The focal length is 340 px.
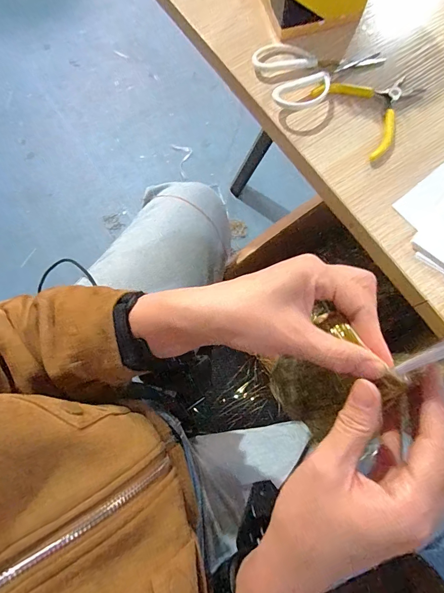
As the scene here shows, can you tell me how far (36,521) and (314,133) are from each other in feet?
1.315

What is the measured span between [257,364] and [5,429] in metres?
0.430

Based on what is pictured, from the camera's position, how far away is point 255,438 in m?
0.491

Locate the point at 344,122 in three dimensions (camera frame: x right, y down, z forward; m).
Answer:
(0.132, -0.187, 0.371)

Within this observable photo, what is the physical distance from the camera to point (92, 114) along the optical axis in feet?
4.253

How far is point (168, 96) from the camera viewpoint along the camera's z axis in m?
1.294

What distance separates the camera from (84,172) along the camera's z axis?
1.225 meters

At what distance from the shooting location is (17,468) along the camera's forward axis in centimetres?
18.6

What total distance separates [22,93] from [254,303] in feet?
5.023

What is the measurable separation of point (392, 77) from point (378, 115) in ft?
0.173

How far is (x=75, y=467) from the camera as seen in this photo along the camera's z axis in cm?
20.5

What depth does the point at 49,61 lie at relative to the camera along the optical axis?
1.356 meters

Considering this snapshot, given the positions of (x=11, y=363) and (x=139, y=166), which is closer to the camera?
(x=11, y=363)

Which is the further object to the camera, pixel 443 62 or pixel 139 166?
pixel 139 166

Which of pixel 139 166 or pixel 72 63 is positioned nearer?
pixel 139 166

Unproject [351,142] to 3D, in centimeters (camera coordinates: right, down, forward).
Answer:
(13.6, -16.3, 36.3)

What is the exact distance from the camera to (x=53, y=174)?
1227 millimetres

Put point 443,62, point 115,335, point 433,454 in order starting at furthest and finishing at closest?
point 443,62 > point 115,335 > point 433,454

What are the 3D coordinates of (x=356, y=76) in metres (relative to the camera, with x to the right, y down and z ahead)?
(0.149, -0.244, 0.381)

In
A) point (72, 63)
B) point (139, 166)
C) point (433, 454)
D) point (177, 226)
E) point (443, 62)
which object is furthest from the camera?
point (72, 63)

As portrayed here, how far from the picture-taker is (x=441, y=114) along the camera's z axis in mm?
372

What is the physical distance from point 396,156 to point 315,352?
25.9cm

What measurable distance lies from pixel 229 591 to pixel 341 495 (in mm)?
123
